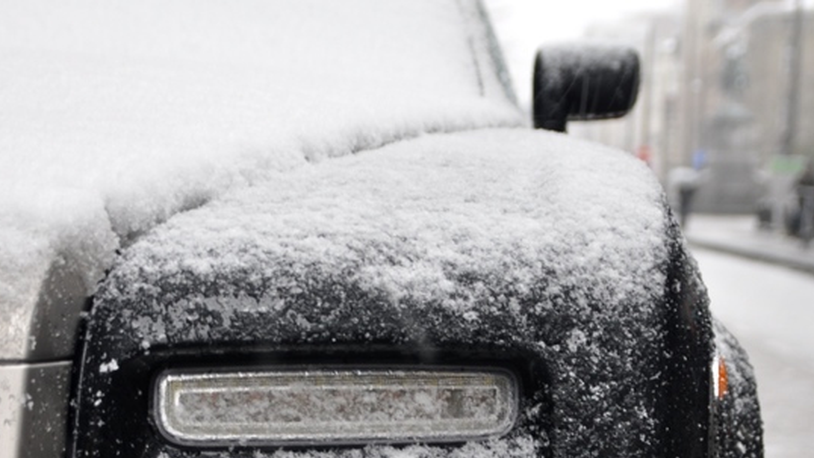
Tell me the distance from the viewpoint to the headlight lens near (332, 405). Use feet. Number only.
6.1
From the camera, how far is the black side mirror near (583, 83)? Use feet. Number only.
10.1
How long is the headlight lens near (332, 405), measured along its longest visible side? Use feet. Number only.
1.3
